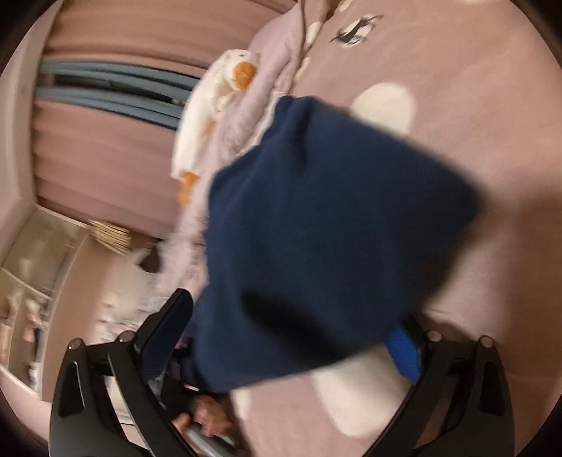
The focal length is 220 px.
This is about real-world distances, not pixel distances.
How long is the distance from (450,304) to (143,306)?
5.040 ft

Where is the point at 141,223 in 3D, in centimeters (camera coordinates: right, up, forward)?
(-122.1, 5.8, 158.3)

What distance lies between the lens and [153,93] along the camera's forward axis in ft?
3.208

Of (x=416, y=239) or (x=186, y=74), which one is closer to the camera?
(x=416, y=239)

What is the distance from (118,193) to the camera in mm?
1347

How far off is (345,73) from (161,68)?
1.278m

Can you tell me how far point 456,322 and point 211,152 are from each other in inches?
23.70

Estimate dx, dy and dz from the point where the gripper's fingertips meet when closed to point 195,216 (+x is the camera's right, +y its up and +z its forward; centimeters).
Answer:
(-27.8, 8.0, 52.0)

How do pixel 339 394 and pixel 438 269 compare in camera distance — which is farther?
pixel 339 394

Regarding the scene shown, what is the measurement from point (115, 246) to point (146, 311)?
89.0cm

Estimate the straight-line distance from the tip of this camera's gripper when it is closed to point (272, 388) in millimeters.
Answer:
111

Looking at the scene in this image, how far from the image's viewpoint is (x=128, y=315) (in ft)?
3.845

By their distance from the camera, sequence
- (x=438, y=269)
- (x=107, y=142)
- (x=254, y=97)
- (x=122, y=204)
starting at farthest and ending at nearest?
(x=122, y=204), (x=107, y=142), (x=254, y=97), (x=438, y=269)

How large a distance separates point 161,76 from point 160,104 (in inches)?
7.63

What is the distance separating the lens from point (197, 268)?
2.411ft

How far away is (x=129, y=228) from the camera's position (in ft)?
5.208

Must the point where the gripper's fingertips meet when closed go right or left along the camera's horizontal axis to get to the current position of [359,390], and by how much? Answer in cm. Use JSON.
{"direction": "right", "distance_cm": 4.2}

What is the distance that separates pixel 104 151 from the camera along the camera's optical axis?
1096 millimetres

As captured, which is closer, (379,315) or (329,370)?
(379,315)

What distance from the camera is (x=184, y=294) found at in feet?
0.333

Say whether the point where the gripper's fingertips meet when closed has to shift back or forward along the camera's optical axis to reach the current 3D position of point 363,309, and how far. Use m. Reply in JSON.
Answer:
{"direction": "back", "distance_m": 0.041}

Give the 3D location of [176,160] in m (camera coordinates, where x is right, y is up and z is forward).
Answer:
(-0.414, 0.272, 0.741)

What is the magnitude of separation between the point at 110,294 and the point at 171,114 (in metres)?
1.456

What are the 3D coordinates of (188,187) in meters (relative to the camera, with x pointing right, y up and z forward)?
(-0.371, 0.170, 0.788)

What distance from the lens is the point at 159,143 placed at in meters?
1.208

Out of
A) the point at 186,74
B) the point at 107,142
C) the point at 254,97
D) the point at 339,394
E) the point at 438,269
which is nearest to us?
the point at 438,269

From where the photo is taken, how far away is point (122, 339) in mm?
61
